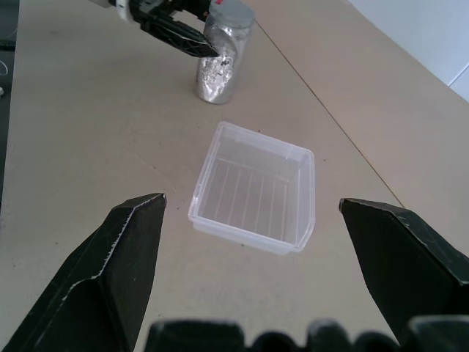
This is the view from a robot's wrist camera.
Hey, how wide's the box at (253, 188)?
Approximately 0.115 metres.
